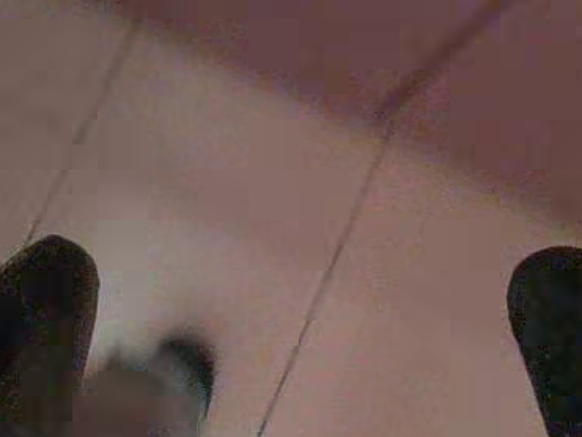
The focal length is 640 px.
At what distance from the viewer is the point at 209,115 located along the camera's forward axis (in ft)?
2.079

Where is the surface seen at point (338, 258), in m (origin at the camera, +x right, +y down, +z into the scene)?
(0.047, 0.040, 0.643)

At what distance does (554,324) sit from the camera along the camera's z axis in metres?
0.089

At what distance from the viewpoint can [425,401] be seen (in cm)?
64.6

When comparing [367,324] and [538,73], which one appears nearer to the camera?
[538,73]

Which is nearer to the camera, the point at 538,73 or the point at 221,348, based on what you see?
the point at 538,73

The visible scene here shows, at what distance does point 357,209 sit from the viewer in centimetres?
65.0

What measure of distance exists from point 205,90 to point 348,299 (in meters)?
0.253

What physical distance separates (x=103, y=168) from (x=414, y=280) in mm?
330

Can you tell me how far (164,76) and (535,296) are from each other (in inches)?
22.81

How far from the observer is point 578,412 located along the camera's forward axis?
3.23 inches

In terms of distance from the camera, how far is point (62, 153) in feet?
1.996

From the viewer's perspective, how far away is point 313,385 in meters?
0.629

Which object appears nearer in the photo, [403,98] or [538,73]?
[538,73]

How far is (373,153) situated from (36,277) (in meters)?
0.592

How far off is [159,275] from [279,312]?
0.123 m

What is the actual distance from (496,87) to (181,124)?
0.297m

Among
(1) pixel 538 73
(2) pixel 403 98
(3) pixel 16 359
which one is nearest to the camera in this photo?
(3) pixel 16 359

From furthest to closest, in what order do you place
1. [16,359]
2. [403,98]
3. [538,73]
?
[403,98] > [538,73] > [16,359]

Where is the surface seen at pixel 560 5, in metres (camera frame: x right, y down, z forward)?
(0.154, -0.122, 0.378)

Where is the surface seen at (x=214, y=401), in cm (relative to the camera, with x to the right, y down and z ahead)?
(-7.5, 17.8, 61.2)

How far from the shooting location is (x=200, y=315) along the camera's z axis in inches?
24.23

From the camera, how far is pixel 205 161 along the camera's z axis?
24.78 inches
